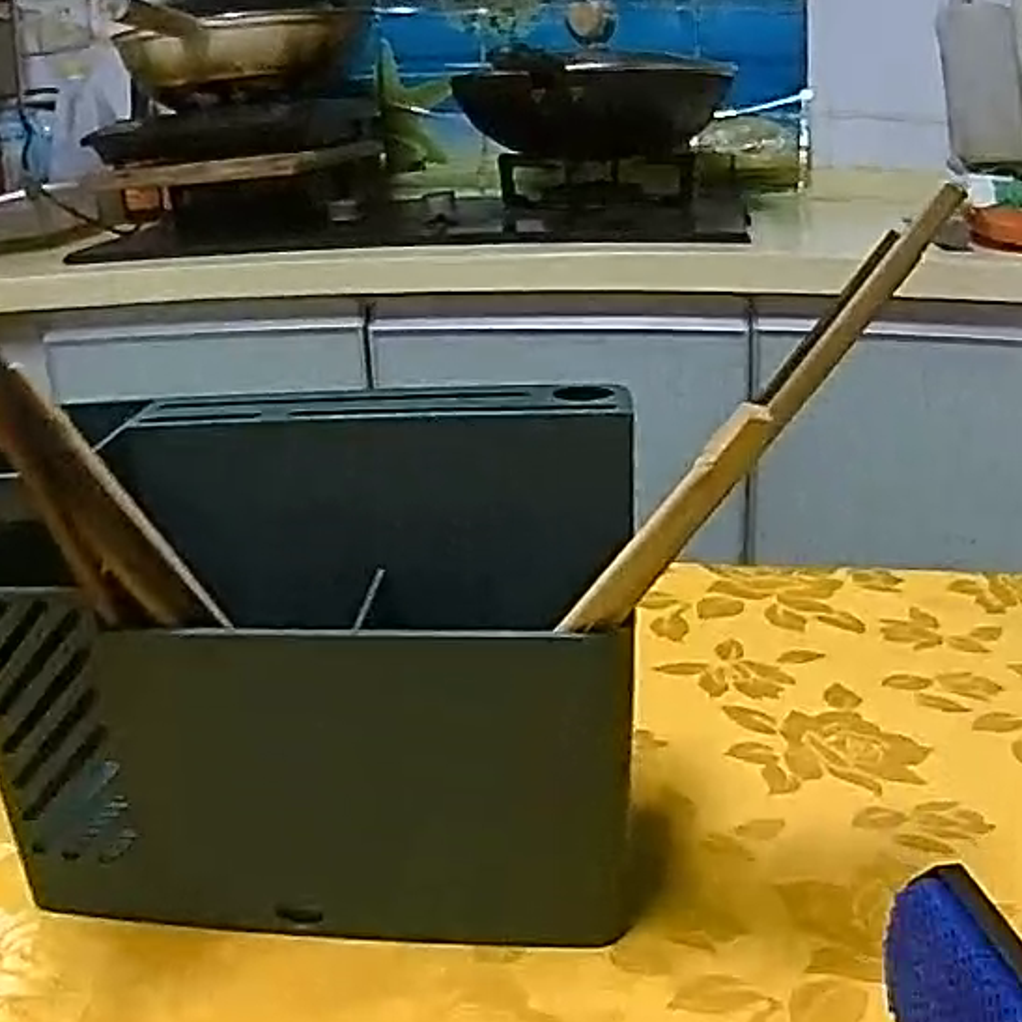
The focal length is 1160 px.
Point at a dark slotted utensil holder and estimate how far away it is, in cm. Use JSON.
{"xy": [397, 750], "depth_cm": 33.3}
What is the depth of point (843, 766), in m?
0.435
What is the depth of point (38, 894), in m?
0.385
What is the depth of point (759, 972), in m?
0.336
